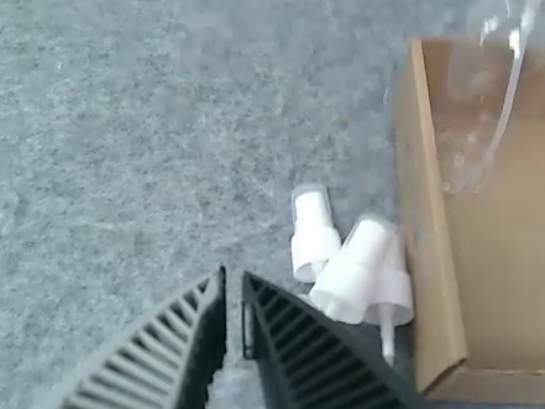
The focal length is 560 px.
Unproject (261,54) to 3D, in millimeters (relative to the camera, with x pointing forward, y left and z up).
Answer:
(349, 7, 94)

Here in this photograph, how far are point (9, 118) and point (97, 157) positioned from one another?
0.195 ft

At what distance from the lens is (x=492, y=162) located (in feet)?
0.97

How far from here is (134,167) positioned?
29.8cm

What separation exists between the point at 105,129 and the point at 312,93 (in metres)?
0.12

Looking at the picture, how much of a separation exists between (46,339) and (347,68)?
8.91 inches

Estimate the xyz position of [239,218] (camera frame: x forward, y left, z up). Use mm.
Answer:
(281, 17, -7)

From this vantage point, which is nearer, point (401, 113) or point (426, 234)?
point (426, 234)

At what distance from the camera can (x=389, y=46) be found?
358 mm

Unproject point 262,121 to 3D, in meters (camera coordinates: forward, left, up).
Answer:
(0.319, 0.006, 0.048)

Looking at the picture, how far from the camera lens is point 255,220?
28.0cm

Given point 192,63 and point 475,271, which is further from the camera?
point 192,63

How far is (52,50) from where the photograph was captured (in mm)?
346

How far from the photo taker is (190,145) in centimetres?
30.8

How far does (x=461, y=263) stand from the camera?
0.27 metres

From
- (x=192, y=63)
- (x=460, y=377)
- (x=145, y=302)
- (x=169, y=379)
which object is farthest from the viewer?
(x=192, y=63)

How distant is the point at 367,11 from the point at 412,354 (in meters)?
0.24

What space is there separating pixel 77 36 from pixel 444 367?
29.0 cm

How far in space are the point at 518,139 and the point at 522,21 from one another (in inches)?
4.14

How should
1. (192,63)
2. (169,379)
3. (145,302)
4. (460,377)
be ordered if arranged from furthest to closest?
(192,63) > (145,302) > (460,377) > (169,379)

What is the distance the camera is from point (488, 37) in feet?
0.76

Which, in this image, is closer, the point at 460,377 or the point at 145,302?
the point at 460,377

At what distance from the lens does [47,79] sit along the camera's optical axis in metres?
0.33
